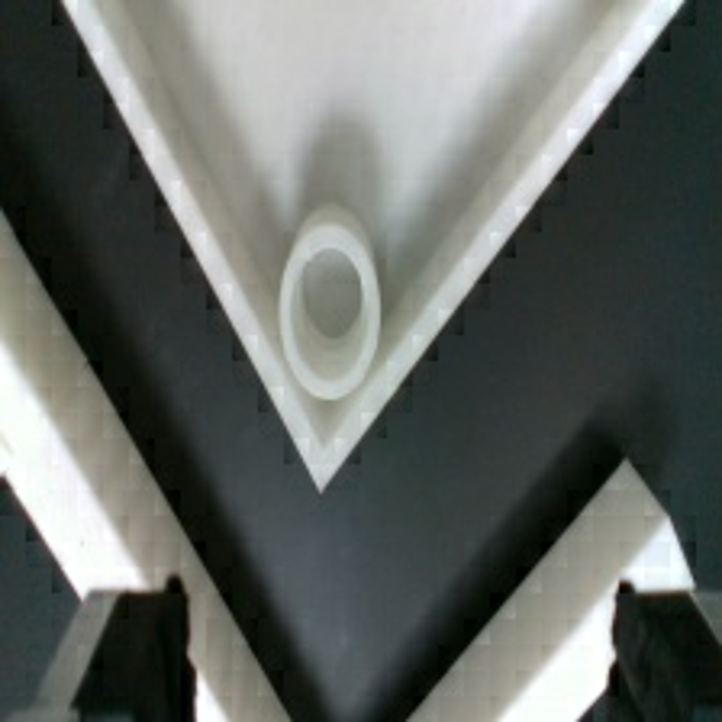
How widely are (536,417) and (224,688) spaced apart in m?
0.132

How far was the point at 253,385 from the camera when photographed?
0.195 meters

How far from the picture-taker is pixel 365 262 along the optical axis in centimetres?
16.2

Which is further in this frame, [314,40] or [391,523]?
[391,523]

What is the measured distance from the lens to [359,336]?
0.574 feet

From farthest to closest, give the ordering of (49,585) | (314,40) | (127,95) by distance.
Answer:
1. (49,585)
2. (314,40)
3. (127,95)

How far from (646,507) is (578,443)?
0.028m

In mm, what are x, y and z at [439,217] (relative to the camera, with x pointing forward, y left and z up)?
(187, -27, 28)

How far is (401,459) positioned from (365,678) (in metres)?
0.058

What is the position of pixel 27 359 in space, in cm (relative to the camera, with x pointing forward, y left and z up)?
(16.8, 11.1, -0.1)

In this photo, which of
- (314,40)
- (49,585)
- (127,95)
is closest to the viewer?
(127,95)

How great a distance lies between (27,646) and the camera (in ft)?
0.688

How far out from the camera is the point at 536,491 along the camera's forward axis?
207mm

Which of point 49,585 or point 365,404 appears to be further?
point 49,585

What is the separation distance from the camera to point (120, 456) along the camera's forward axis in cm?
18.5

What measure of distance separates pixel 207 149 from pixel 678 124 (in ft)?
0.556

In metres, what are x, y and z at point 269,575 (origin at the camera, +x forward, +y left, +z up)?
(0.208, 0.040, -0.051)

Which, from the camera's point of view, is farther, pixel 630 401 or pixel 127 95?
pixel 630 401

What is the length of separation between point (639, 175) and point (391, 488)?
0.114 m

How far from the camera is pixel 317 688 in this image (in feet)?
0.714

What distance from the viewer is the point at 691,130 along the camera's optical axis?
18.7 cm

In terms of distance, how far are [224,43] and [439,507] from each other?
5.01 inches

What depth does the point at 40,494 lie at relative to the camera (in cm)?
17.0
